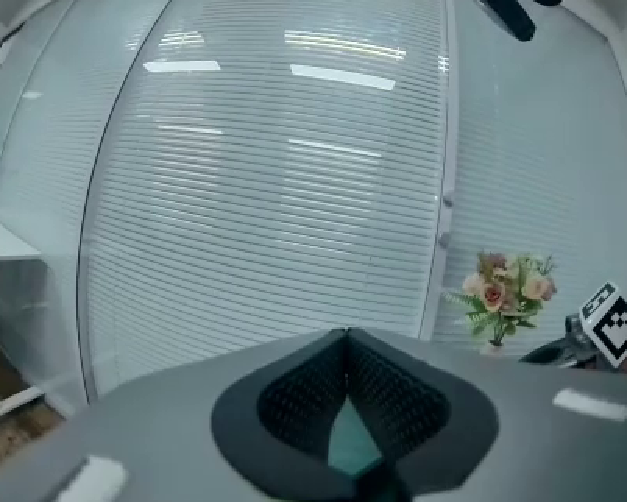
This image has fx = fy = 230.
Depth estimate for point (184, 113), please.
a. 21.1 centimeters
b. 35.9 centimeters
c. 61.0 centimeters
c. 61.0 centimeters

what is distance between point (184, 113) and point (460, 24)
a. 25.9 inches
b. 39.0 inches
b. 39.0 inches

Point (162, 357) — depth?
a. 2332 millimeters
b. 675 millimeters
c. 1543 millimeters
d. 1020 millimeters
b. 675 millimeters

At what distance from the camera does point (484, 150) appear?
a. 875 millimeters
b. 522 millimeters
b. 522 millimeters

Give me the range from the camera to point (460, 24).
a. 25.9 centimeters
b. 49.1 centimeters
b. 49.1 centimeters

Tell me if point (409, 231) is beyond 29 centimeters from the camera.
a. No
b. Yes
b. Yes

